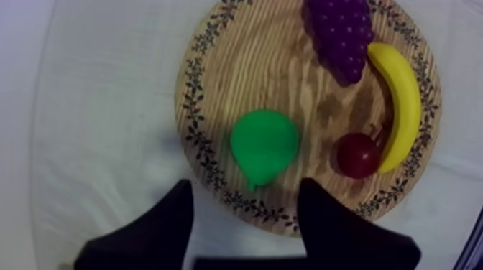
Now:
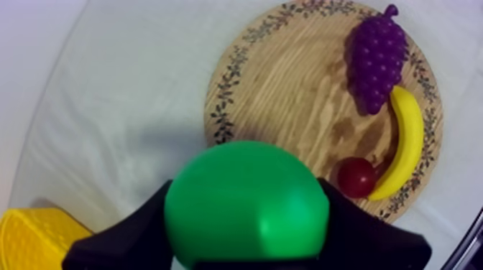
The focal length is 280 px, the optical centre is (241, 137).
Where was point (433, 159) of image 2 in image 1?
[437, 108]
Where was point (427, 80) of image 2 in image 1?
[404, 24]
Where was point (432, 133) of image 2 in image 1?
[427, 79]
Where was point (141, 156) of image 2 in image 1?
[136, 199]
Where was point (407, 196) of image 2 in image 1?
[420, 155]
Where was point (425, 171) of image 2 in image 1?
[433, 123]
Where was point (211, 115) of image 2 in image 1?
[187, 138]
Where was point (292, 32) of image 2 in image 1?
[241, 24]
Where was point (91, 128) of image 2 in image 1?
[82, 185]
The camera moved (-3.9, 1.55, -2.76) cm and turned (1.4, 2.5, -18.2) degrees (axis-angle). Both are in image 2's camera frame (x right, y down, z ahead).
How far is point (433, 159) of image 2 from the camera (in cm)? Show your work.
In image 1: (437, 108)
Lens distortion: too large to triangulate
Depth ≈ 32.4 cm
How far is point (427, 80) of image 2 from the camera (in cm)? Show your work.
In image 1: (404, 24)
Lens distortion: too large to triangulate
Depth ≈ 31.5 cm
